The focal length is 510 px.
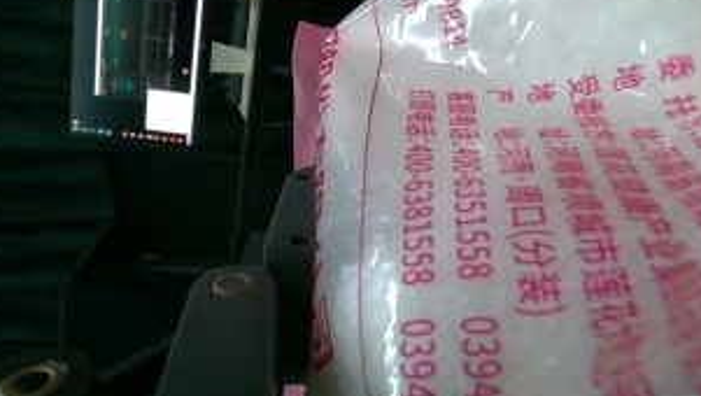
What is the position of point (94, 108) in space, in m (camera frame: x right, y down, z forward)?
(-1.274, -0.446, 2.555)

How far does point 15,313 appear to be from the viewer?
3.035m

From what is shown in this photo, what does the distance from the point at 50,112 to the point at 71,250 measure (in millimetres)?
796

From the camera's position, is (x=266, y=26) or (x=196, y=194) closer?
(x=266, y=26)

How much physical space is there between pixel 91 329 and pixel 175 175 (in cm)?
93.1

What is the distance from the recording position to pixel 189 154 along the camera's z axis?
2750mm

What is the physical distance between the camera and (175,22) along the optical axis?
2476 mm

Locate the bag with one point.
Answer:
[592,217]

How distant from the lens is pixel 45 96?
2661mm

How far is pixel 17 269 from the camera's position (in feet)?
9.658

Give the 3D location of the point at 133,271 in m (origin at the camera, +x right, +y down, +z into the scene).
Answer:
(-1.045, 0.355, 2.462)

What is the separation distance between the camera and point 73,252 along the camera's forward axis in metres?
2.963

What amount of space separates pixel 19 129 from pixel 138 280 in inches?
44.84

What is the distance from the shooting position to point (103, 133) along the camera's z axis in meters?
2.595

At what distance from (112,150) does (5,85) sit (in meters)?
0.606

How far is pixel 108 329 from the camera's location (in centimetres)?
218.3

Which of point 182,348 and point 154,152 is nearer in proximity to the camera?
point 182,348

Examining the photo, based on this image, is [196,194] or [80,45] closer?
[80,45]
